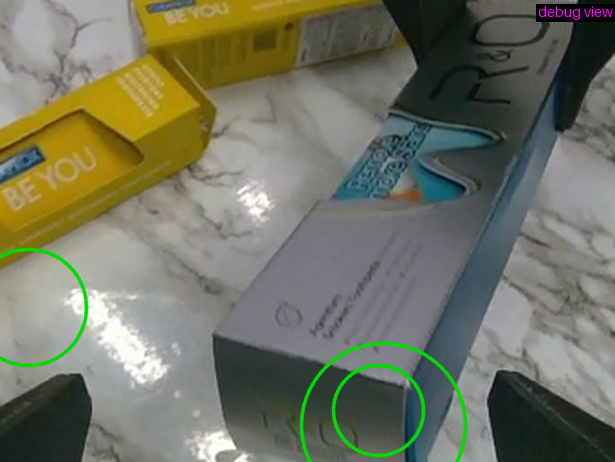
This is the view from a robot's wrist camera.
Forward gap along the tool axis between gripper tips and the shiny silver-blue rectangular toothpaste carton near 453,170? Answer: 0.070 meters
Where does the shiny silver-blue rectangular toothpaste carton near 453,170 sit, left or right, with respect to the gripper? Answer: Right
